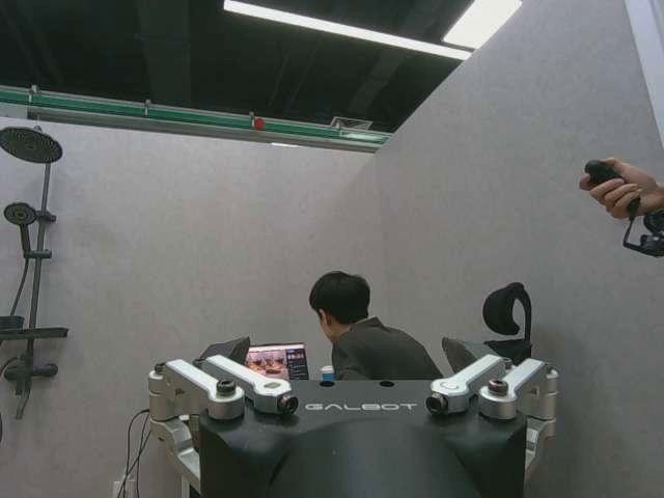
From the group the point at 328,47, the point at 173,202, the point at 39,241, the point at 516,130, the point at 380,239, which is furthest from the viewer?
the point at 328,47

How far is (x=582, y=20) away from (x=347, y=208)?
4.893 feet

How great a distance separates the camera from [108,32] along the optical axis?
4216 millimetres

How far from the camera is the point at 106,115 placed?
3.73 m

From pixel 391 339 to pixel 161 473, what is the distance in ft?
4.54

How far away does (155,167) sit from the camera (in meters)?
2.18

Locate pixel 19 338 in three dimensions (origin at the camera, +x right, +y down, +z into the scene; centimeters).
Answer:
(-132.2, 37.8, 172.7)

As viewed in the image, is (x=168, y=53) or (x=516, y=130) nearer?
(x=516, y=130)

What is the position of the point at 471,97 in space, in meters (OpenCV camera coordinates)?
(0.627, -0.670, 1.761)

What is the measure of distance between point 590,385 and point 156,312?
1.84 meters

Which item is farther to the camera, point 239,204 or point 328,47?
point 328,47

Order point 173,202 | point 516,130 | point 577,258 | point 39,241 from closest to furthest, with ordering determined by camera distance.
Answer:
1. point 577,258
2. point 516,130
3. point 39,241
4. point 173,202

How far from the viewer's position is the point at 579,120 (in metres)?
1.28

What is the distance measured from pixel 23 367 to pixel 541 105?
230.3cm

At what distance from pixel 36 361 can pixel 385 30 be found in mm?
3593

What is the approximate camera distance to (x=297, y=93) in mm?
5281

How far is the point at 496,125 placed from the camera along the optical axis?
162.3cm

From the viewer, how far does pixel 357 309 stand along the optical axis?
4.561 feet

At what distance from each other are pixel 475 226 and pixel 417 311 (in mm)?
618

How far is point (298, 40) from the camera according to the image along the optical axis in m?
4.40

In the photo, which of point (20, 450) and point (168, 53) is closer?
point (20, 450)

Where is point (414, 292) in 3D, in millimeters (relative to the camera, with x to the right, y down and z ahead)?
(468, 221, 2187)

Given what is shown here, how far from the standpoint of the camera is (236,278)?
2192 millimetres
